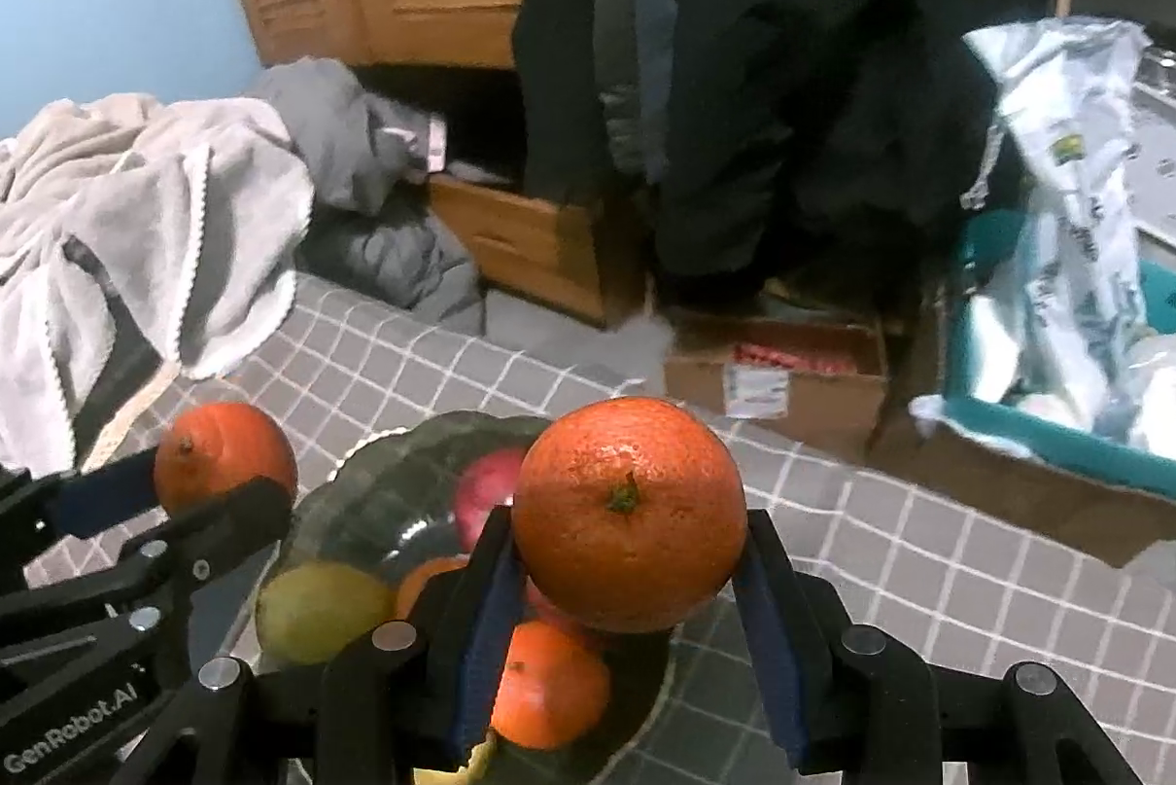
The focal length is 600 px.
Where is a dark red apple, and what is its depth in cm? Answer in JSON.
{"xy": [488, 481], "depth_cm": 30.1}
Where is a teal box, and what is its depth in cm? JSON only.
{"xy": [1120, 468], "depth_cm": 36.4}
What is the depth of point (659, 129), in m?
0.509
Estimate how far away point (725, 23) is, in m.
0.378
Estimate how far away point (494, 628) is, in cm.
8.3
